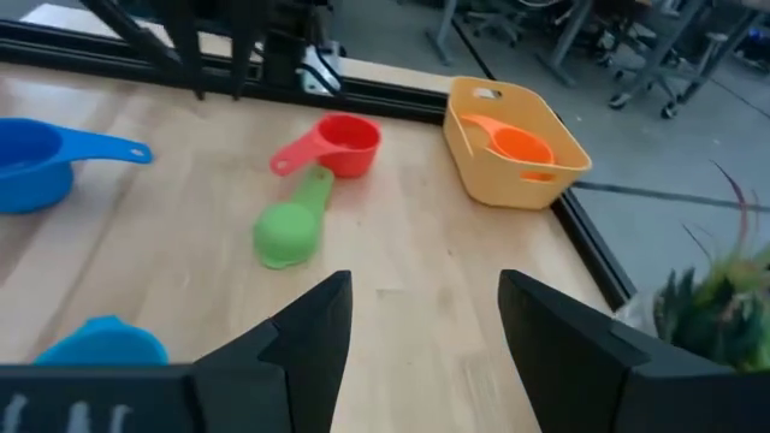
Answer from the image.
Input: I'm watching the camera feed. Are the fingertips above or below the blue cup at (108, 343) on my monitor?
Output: above
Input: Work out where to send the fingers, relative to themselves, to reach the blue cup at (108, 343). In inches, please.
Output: left 7.2; down 4.0; forward 4.0
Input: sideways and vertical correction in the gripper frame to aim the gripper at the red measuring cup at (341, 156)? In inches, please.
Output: left 2.4; down 1.2
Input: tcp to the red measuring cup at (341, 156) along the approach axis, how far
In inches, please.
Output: 12.8
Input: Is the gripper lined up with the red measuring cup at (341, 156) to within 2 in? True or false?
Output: false
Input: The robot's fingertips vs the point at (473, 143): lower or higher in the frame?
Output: lower
